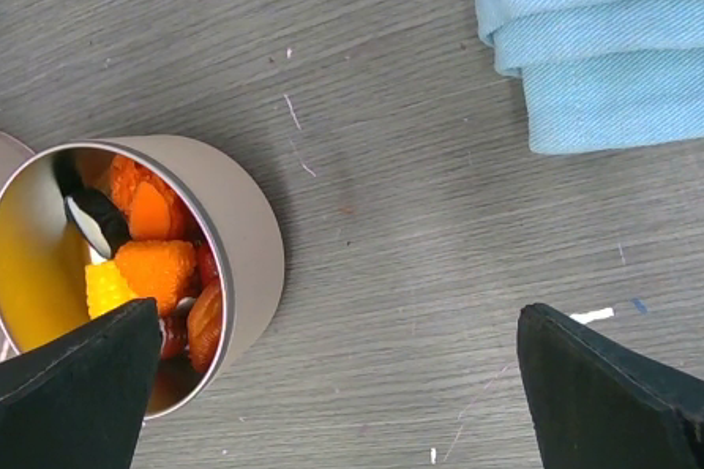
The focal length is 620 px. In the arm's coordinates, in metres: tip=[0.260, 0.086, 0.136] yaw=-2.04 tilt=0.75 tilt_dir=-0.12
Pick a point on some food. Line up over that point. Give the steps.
Food: pixel (149, 269)
Spot straight below the gripper: (428, 232)
Gap right in the picture ≈ -0.110 m
Gap up in the picture ≈ -0.014 m
Picture right, in the arm's axes = (cos(yaw), sin(yaw)) = (cos(-2.04), sin(-2.04)) = (-0.452, -0.892)
Picture up, in the arm's axes = (-sin(yaw), cos(yaw)) = (0.892, -0.452)
Move = gap right × picture right + gap up × picture up = -0.110 × (-0.452, -0.892) + (-0.014) × (0.892, -0.452) = (0.037, 0.104) m
Goal = tip + move = (0.260, 0.086) + (0.037, 0.104) = (0.297, 0.190) m
Distance to move = √(0.037² + 0.104²) = 0.110 m
Already lined up (within 0.02 m)? 0.110 ≥ 0.02, so no
